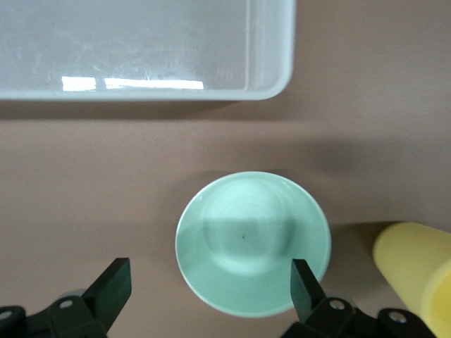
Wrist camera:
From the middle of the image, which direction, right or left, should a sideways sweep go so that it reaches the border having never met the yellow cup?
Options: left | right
left
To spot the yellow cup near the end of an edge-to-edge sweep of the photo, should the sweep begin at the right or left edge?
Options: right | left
left
